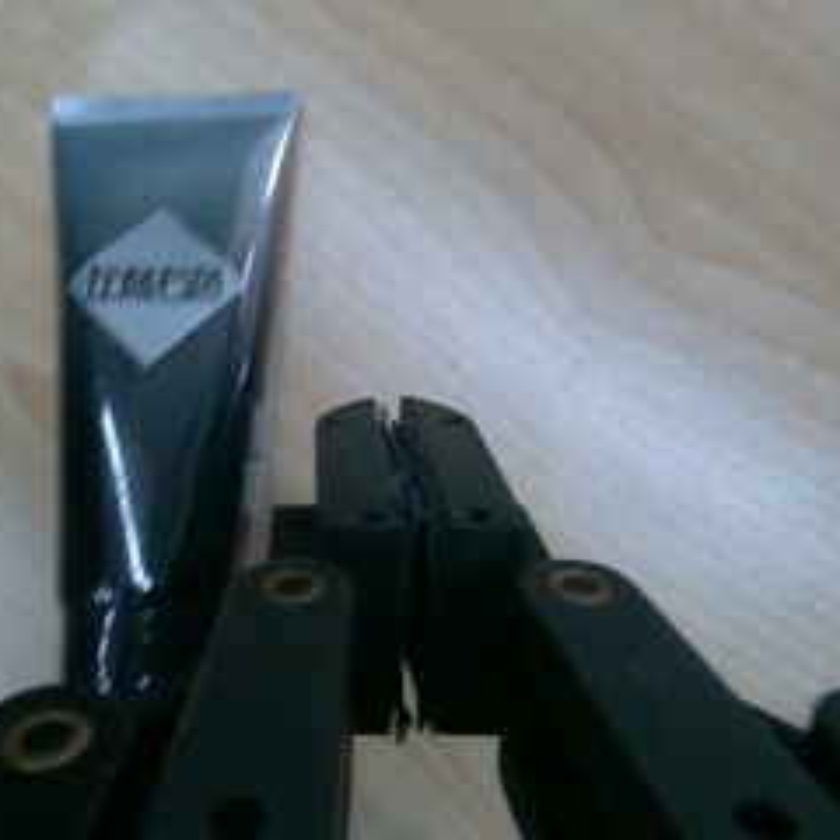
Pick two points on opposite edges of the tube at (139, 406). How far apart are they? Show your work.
Real span: about 4.1 cm
Endpoints: (61, 406), (257, 406)
Span in pixels = 257 - 61 = 196 px
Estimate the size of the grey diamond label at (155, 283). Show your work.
Real span: about 2.9 cm
Endpoints: (107, 331), (199, 240)
Span in pixels = sqrt((199 - 107)^2 + (331 - 240)^2) = 129 px
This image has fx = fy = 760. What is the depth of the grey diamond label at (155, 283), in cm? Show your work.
Depth = focal length * real span / span in pixels = 760 * 2.9 / 129 = 17.1 cm
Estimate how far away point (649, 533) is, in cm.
17.4
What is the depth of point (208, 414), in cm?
15.9
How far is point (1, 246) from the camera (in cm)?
19.2
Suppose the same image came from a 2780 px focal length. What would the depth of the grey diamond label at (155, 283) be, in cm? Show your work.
Depth = focal length * real span / span in pixels = 2780 * 2.9 / 129 = 62.5 cm
